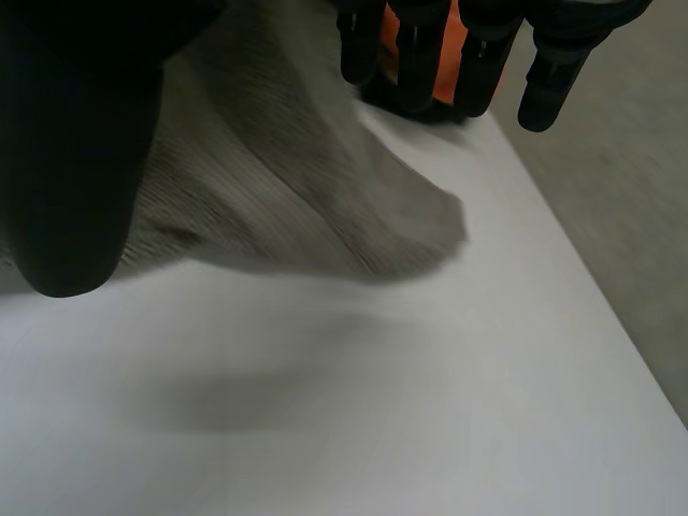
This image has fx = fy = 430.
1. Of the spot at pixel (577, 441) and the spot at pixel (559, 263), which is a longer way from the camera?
the spot at pixel (559, 263)
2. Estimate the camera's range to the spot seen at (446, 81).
about 51 centimeters
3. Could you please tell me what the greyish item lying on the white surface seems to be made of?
It seems to be made of ribbed or knitted fabric.
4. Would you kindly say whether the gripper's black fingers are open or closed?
The gripper is open, with its thumb held well apart from the other fingers.
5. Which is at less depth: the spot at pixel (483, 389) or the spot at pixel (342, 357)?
the spot at pixel (342, 357)
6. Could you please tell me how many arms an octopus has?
An octopus has eight arms.
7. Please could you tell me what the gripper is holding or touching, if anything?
It doesn't appear to be gripping anything, though its fingers are over the greyish fabric and it's hard to tell whether they touch it.
